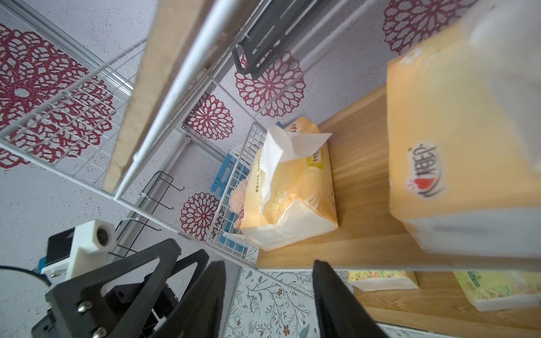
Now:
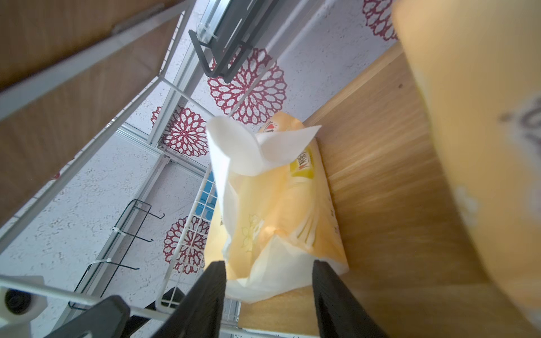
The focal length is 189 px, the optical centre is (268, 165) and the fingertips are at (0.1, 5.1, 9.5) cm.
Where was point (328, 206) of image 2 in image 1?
[329, 189]
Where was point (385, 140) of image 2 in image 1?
[375, 149]
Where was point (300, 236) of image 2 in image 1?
[310, 201]
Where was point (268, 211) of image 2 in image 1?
[290, 186]
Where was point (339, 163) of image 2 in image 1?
[342, 161]
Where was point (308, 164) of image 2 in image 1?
[320, 159]
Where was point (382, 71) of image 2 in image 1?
[383, 96]
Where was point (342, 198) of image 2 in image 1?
[340, 185]
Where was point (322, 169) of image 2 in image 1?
[329, 164]
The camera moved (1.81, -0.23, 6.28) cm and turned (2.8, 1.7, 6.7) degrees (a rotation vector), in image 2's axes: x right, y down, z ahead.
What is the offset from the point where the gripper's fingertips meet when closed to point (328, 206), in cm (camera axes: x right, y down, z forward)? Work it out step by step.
Same point in image 1: (329, 189)
Lens distortion: small
Corrected for the turn = (329, 189) rotated by (-2.8, -1.7, -6.7) degrees = (326, 191)
Disparity in y = 191 − 206 = -15 px
Pixels from centre = 191 − 165 = 26 px
Depth = (focal length × move down − pixels from centre × move ahead) / disparity = (189 × (-0.23) − 26 × 6.28) / (-15) = (-43.47 − 163.28) / (-15) = -206.75 / (-15) = 13.8 cm
Right of the camera ≈ 4.3 cm
Down from the camera ≈ 2.8 cm
Offset = (right, down, depth) − fingertips = (4.3, 2.8, 13.8) − (0.1, 5.1, 9.5) = (4.2, -2.3, 4.3) cm
If I closed now, would that point be between the fingertips? no
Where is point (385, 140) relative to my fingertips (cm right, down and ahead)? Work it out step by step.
Same point in image 1: (375, 149)
Lens distortion: small
Corrected for the turn = (375, 149) rotated by (-2.8, -1.7, -6.7) degrees = (365, 147)
Disparity in x = 365 − 385 = -20 px
Pixels from centre = 365 − 268 = 97 px
Depth = (focal length × move right − pixels from centre × move ahead) / disparity = (189 × 1.81 − 97 × 6.28) / (-20) = (342.09 − 609.16) / (-20) = -267.07 / (-20) = 13.4 cm
Right of the camera ≈ 8.3 cm
Down from the camera ≈ -1.6 cm
Offset = (right, down, depth) − fingertips = (8.3, -1.6, 13.4) − (0.1, 5.1, 9.5) = (8.2, -6.7, 3.9) cm
If I closed now, would that point be between the fingertips? no
